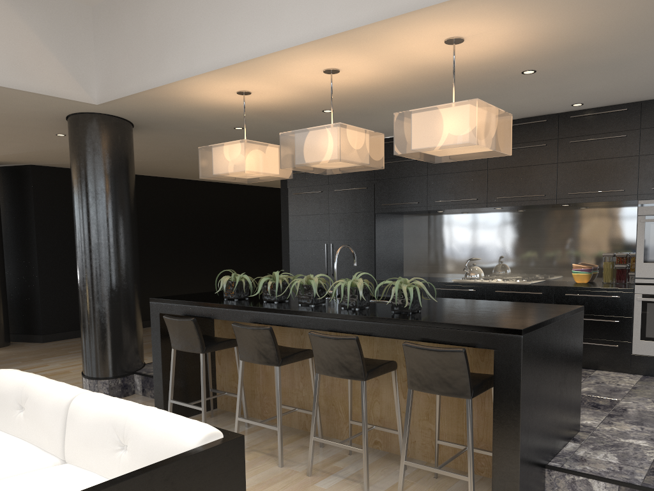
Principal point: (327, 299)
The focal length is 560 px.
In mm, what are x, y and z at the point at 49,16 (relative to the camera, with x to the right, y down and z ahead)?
(-2259, -2299, 4590)

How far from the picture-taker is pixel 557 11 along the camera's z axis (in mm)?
3051

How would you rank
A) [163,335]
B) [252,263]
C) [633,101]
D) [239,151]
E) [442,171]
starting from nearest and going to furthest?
[239,151] → [163,335] → [633,101] → [442,171] → [252,263]

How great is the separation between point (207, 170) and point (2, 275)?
5.56 meters

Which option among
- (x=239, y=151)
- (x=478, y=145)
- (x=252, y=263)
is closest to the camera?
(x=478, y=145)

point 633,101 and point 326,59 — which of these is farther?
point 633,101

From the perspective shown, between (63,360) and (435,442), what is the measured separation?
5.68 m

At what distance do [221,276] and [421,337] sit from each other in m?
8.91

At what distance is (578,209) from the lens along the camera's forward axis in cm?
613

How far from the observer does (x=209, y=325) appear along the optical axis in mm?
5065

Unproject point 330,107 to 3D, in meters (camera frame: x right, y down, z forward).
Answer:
(0.03, -1.76, 5.19)

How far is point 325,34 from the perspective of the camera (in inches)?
133

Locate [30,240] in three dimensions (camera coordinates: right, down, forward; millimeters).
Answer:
(-4564, -915, 8674)

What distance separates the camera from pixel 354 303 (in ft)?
12.2

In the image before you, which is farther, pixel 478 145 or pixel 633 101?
pixel 633 101

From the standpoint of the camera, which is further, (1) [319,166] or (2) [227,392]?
(2) [227,392]

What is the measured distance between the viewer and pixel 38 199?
8638 mm

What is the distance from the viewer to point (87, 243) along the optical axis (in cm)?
537

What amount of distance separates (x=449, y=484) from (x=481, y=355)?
0.83 meters

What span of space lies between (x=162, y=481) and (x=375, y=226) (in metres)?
5.35

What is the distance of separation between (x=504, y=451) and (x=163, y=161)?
23.2 ft

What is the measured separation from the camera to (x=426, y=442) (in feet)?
12.7

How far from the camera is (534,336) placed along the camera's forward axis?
2.95 meters
